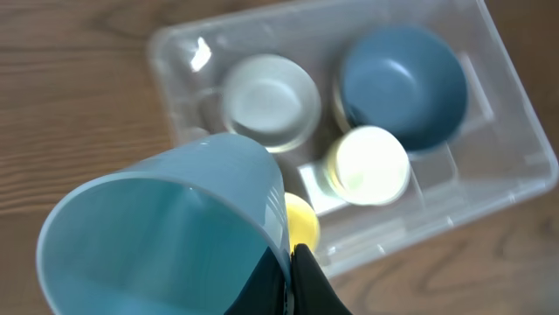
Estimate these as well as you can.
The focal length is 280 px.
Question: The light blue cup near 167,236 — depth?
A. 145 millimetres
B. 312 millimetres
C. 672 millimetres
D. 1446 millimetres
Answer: A.

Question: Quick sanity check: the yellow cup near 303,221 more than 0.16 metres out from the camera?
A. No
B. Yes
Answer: B.

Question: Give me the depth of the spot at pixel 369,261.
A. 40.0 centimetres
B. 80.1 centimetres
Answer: A.

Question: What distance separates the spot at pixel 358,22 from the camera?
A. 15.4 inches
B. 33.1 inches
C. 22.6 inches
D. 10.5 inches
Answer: A.

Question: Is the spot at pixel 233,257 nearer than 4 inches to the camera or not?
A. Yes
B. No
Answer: B.

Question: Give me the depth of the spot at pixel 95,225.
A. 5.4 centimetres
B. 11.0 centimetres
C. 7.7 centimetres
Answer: B.

